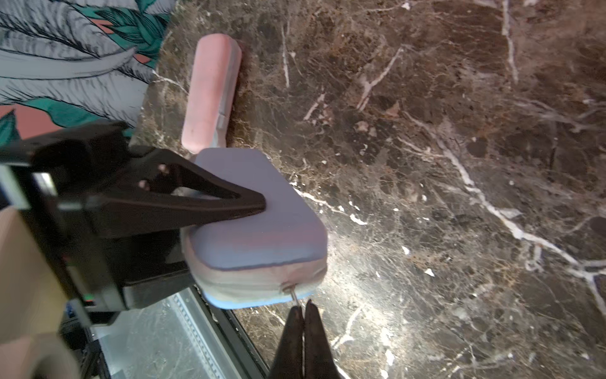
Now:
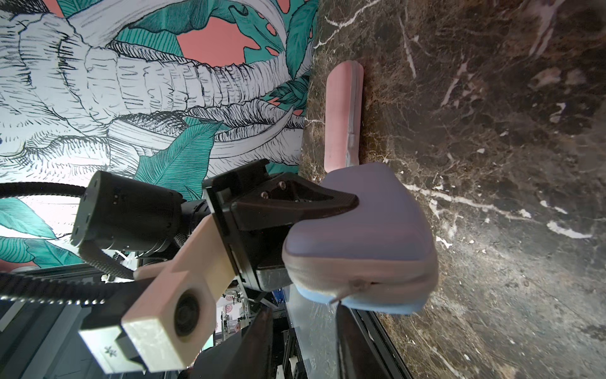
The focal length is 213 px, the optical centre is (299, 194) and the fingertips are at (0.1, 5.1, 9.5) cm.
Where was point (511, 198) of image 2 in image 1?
[336, 198]
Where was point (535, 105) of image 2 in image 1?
[355, 141]
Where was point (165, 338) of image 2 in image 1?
out of view
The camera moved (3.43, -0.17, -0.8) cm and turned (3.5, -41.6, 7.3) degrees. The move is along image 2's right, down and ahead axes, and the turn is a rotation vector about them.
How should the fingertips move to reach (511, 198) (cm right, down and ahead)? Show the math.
Match in image 1: (336, 198)
Lens distortion: small
With the camera's turn undone = (336, 198) rotated by (-3.5, 41.6, -7.3) degrees = (568, 196)
Shift in x = 568 - 511 = 57 px
Pixels from centre = 568 - 299 = 269 px
Depth = (focal length * move right - pixels from centre * move ahead) / shift = (213 * 3.43 - 269 * (-0.8)) / 57 = (730.59 - (-215.2)) / 57 = 945.79 / 57 = 16.6 cm
Right of the camera = (x - centre x) * depth / focal length = (511 - 299) * 16.6 / 213 = 16.5 cm
Down from the camera = (y - centre y) * depth / focal length = (198 - 194) * 16.6 / 213 = 0.3 cm
Offset = (right, down, depth) - fingertips = (16.5, 0.3, 16.6) - (0.1, 5.1, 9.5) = (16.4, -4.8, 7.1) cm
Would closing now pinch that exact spot? no
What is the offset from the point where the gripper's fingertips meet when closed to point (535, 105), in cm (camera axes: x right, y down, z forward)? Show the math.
Match in image 1: (355, 141)
Lens distortion: small
With the camera's turn undone = (355, 141) rotated by (-3.5, 41.6, -7.3) degrees = (597, 98)
Shift in x = 597 - 535 = 62 px
Pixels from centre = 597 - 299 = 298 px
Depth = (focal length * move right - pixels from centre * move ahead) / shift = (213 * 3.43 - 298 * (-0.8)) / 62 = (730.59 - (-238.4)) / 62 = 968.99 / 62 = 15.6 cm
Right of the camera ~ 17.3 cm
Down from the camera ~ -6.1 cm
Offset = (right, down, depth) - fingertips = (17.3, -6.1, 15.6) - (0.1, 5.1, 9.5) = (17.2, -11.2, 6.1) cm
Would closing now pinch that exact spot? no
